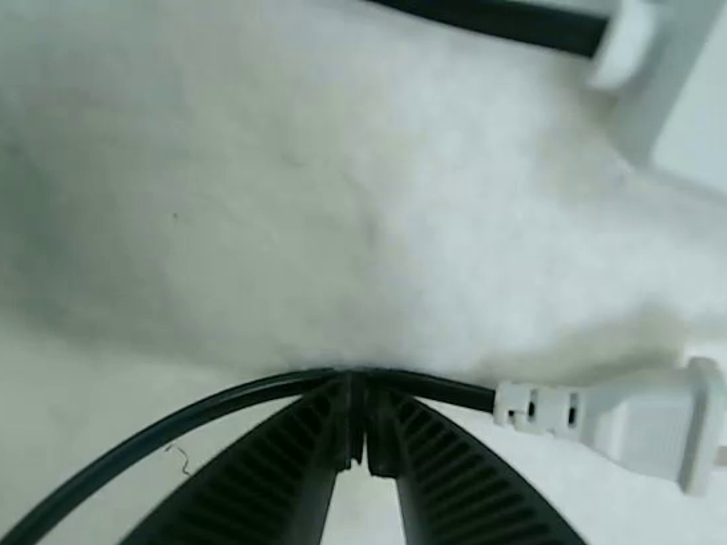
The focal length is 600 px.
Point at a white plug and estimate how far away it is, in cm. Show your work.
Location: (650, 419)
Opposite edges: (632, 470), (669, 369)
Apparent size = sqrt((669 - 632)**2 + (470 - 369)**2) = 108 px
Physical size ~ 2.4 cm
Depth = focal length * physical size / apparent size = 600 * 2.4 / 108 = 13.3 cm
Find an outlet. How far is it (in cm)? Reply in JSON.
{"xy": [715, 112], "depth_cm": 10.0}
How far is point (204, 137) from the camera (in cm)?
12.0
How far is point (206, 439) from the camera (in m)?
0.159
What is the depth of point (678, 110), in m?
0.101
